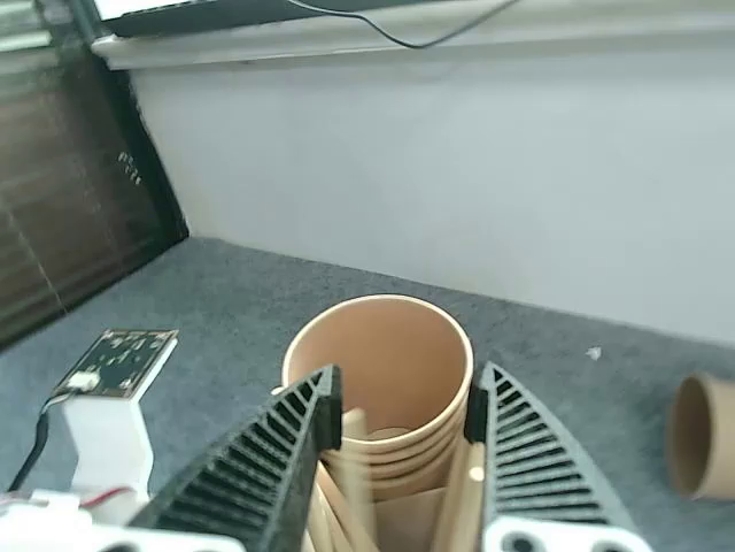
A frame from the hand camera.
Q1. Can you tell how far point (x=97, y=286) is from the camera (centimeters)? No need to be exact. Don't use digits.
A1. Seventy-one centimetres.

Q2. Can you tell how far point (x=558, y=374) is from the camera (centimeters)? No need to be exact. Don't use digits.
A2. Forty-three centimetres.

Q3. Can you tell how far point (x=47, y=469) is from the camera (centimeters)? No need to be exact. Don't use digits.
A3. Forty-two centimetres.

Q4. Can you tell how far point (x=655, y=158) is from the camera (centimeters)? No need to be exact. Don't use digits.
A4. Forty centimetres.

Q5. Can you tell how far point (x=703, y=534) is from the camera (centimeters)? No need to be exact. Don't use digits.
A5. Thirty centimetres.

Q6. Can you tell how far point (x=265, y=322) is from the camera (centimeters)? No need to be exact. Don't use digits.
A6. Fifty-seven centimetres.

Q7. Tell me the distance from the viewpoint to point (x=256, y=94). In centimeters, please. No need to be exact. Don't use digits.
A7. Fifty-eight centimetres.

